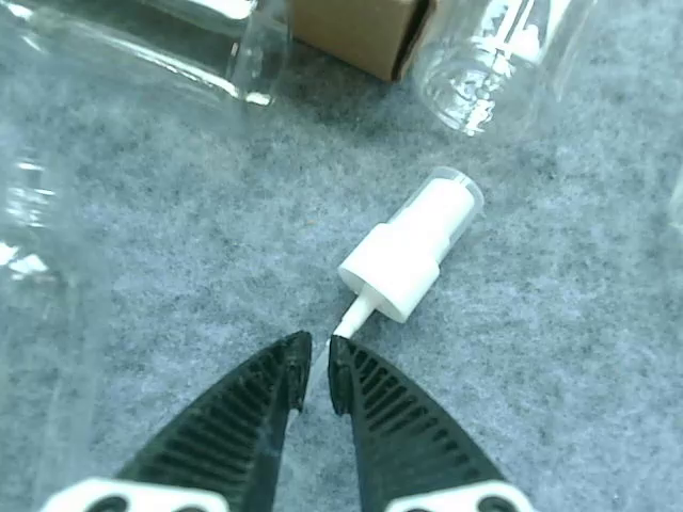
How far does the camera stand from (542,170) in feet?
0.487

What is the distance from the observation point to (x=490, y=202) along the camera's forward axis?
146 millimetres

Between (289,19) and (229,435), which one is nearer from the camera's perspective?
(229,435)

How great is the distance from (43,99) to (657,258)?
0.622 feet

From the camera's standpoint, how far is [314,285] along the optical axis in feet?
0.454

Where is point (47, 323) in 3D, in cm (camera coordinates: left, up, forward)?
(8.3, -1.8, 13.2)

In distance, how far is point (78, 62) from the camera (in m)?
0.144

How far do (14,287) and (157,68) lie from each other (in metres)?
0.072

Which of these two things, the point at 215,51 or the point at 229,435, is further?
the point at 215,51

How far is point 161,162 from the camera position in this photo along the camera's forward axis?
0.141 metres

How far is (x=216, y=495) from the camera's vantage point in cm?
7.5

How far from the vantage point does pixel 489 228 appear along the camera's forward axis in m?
0.145

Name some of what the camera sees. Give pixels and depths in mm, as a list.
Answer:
- desk (555, 353): 140 mm
- cardboard box (363, 32): 128 mm

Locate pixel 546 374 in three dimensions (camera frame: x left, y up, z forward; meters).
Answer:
(-0.056, -0.034, 0.139)

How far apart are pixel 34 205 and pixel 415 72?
114 millimetres

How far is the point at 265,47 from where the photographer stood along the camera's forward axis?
4.99 inches

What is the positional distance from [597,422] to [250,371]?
3.96 inches

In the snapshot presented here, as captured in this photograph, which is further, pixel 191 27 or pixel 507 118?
pixel 507 118
